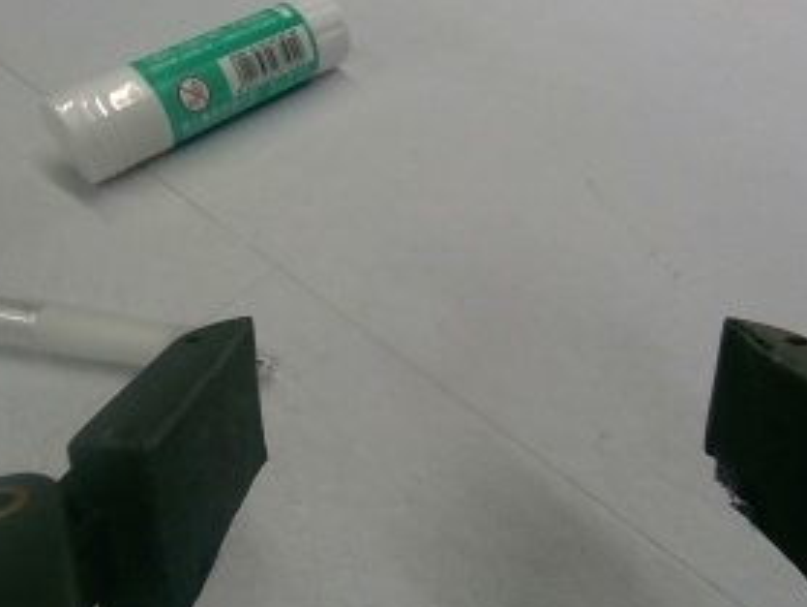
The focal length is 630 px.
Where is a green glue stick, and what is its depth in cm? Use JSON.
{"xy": [120, 117], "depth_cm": 17.3}
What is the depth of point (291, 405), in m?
0.14
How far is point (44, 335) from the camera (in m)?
0.15
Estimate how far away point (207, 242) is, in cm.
17.3
